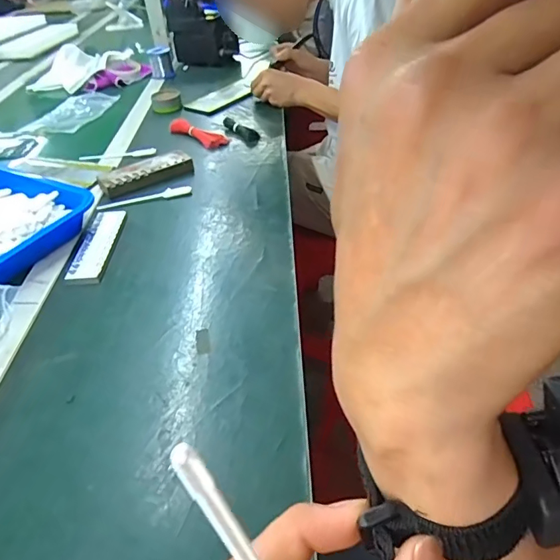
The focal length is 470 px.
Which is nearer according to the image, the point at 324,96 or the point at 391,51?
the point at 391,51

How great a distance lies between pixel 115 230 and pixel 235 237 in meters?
0.16

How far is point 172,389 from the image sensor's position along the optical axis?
43.6 centimetres

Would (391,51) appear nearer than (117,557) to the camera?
Yes

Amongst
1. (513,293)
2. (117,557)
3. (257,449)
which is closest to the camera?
(513,293)

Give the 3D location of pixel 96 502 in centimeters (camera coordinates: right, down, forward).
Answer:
(-14.2, 17.2, 36.0)

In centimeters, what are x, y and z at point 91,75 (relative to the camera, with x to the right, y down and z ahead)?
(-44.0, -47.6, 108.8)

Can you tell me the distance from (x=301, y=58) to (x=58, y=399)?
34.37 inches

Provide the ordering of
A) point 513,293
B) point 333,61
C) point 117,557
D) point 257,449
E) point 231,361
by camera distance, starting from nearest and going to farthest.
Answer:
point 513,293 → point 117,557 → point 257,449 → point 231,361 → point 333,61

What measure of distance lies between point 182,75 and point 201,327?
0.86 meters

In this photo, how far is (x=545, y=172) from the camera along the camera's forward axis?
0.09 metres

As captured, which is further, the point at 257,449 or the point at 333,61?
the point at 333,61

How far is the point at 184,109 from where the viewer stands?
958mm

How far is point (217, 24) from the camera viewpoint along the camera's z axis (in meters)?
1.11

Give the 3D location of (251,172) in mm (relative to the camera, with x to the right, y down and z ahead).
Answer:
(-45, -172, 750)

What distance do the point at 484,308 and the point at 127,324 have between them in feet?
1.48

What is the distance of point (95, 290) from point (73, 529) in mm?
274

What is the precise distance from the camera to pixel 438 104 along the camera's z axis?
3.91 inches

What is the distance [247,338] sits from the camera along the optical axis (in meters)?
0.48

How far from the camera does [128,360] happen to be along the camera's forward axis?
0.47 m

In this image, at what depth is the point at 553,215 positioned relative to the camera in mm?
94

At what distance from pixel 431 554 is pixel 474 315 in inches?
3.70

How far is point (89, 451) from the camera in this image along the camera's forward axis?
1.284 ft
